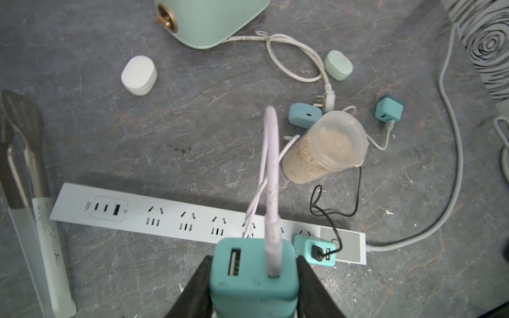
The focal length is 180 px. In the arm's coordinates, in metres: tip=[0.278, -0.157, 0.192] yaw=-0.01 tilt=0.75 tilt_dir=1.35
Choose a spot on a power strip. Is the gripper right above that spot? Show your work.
Power strip: at (87, 206)
Where the gripper would land: (253, 261)
Gap right in the image ≈ -0.181 m
Gap up in the image ≈ 0.031 m
Image right, in the arm's axes = (cos(yaw), sin(yaw)) = (cos(-0.01), sin(-0.01)) = (1.000, -0.010)
Image up, in the arm's axes = (-sin(yaw), cos(yaw)) = (0.010, 1.000)
Move = gap right × image right + gap up × image up = -0.181 × (1.000, -0.010) + 0.031 × (0.010, 1.000) = (-0.181, 0.033) m
New position = tip + move = (0.278, -0.157) + (-0.181, 0.033) = (0.097, -0.124) m
Length of the move = √((-0.181)² + 0.033²) = 0.184 m
Lined up (within 0.02 m)? 0.184 ≥ 0.02, so no
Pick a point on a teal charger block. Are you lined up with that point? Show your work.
Teal charger block: at (248, 294)
Where the gripper would land: (253, 261)
Gap right in the image ≈ -0.007 m
Gap up in the image ≈ -0.005 m
Image right, in the arm's axes = (cos(yaw), sin(yaw)) = (cos(-0.01), sin(-0.01)) = (1.000, -0.010)
Image up, in the arm's axes = (-sin(yaw), cos(yaw)) = (0.010, 1.000)
Move = gap right × image right + gap up × image up = -0.007 × (1.000, -0.010) + (-0.005) × (0.010, 1.000) = (-0.007, -0.005) m
New position = tip + move = (0.278, -0.157) + (-0.007, -0.005) = (0.271, -0.162) m
Length of the move = √((-0.007)² + (-0.005)²) = 0.009 m
Lined up (within 0.02 m)? 0.009 < 0.02, so yes
